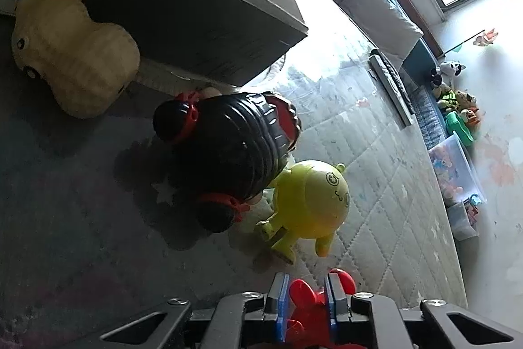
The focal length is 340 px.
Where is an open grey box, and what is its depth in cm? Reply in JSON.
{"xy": [196, 5], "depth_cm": 14.8}
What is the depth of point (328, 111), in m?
0.36
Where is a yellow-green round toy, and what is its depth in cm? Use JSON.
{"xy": [311, 206], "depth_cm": 19.1}
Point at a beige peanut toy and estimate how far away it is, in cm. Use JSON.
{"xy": [75, 57], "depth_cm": 10.2}
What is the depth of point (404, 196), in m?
0.45
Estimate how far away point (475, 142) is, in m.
2.14
